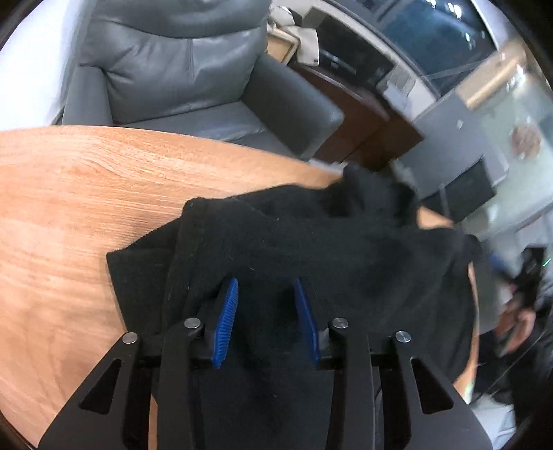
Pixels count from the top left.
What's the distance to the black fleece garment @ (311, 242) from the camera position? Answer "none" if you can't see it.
17.0 centimeters
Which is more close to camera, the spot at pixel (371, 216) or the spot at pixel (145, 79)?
the spot at pixel (371, 216)
